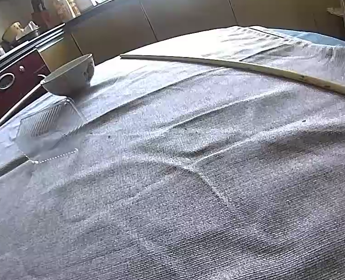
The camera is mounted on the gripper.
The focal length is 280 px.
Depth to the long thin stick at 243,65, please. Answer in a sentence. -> The camera depth at the long thin stick at 243,65 is 13.5 inches.
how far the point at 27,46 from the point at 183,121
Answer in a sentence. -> The real-world distance between the point at 27,46 and the point at 183,121 is approximately 44.2 inches.
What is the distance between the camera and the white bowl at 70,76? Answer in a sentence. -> The white bowl at 70,76 has a depth from the camera of 19.3 inches.
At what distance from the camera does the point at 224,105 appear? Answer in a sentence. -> The range from the camera to the point at 224,105 is 10.8 inches.
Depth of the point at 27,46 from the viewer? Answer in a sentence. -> The point at 27,46 is at a depth of 43.2 inches.
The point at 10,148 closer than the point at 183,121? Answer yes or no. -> no
